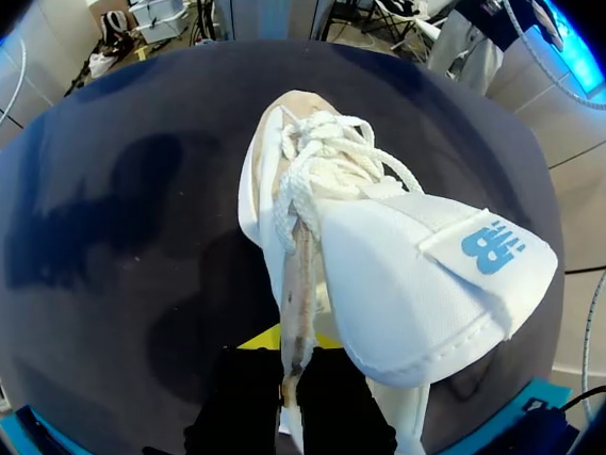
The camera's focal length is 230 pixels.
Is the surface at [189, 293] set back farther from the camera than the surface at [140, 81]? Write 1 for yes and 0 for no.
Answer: 0
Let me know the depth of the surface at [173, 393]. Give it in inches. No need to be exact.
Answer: 6in
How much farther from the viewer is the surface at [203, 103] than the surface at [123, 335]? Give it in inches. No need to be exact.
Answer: 2in
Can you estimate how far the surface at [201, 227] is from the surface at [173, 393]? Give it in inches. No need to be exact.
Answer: 7in
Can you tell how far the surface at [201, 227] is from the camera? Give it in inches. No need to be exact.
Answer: 7in
